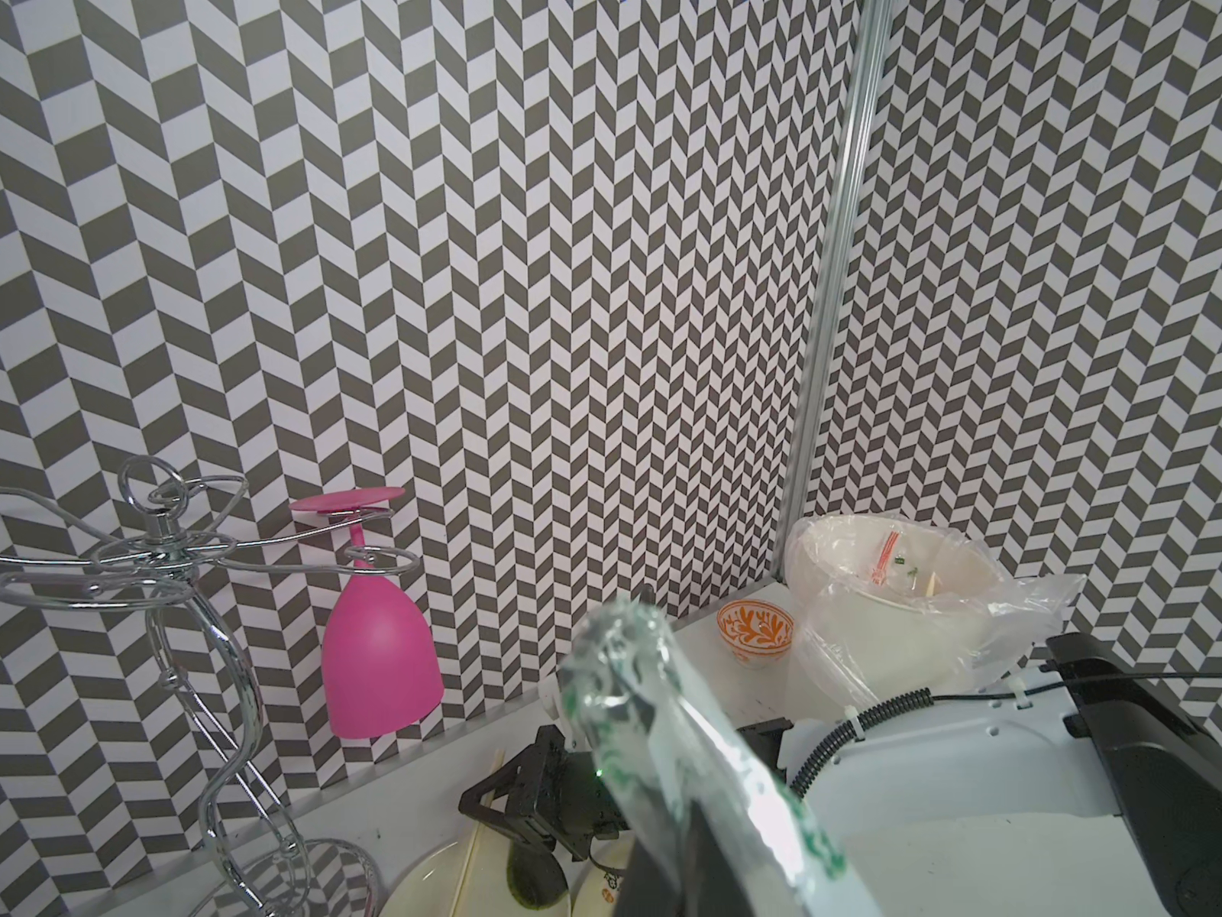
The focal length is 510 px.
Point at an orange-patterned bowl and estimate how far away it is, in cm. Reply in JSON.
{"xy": [756, 625], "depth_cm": 72.5}
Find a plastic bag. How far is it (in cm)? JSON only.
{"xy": [913, 616], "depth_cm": 42.1}
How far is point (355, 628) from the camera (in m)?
0.39
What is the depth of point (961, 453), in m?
0.68
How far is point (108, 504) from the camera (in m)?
0.36
